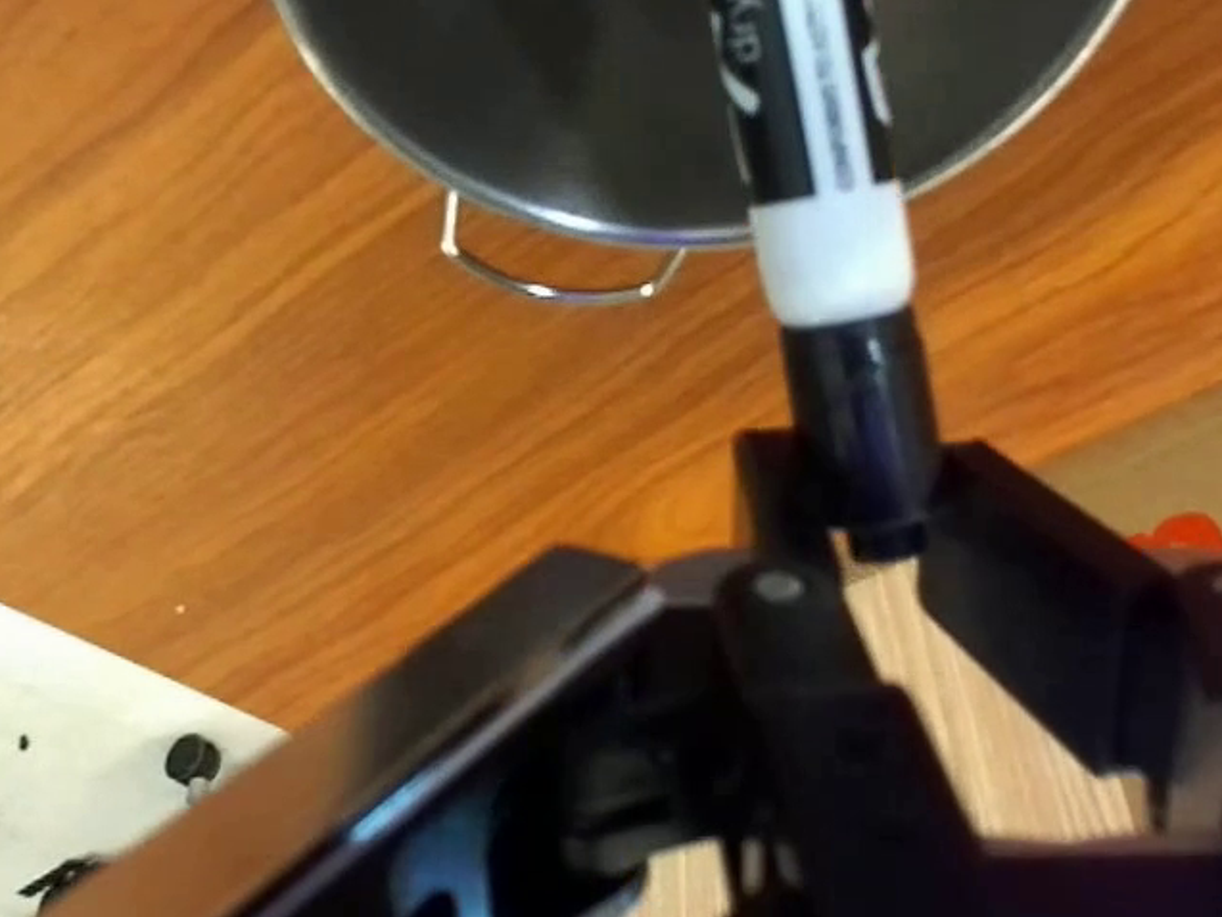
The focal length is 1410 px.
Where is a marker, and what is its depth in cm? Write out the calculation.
Pixel: (787, 0)
Edge pixels: (737, 124), (884, 97)
Span in the image = sqrt((884 - 737)^2 + (124 - 97)^2) = 149 px
Real span: about 1.6 cm
Depth = focal length * real span / span in the image = 1410 * 1.6 / 149 = 15.1 cm
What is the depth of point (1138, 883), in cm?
9.2
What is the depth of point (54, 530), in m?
0.35
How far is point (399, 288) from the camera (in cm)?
28.8
